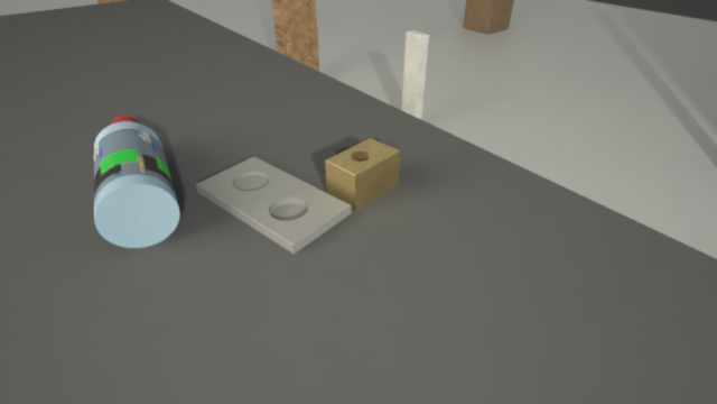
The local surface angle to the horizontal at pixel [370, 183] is 90 degrees.
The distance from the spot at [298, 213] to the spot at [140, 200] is 5 inches.
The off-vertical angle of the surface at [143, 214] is 0 degrees.
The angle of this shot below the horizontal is 36 degrees.
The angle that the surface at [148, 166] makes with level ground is 34 degrees.
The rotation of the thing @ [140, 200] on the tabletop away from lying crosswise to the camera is 63 degrees.
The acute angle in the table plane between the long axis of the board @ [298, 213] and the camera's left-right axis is 40 degrees.
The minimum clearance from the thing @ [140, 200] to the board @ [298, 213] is 1 inch.
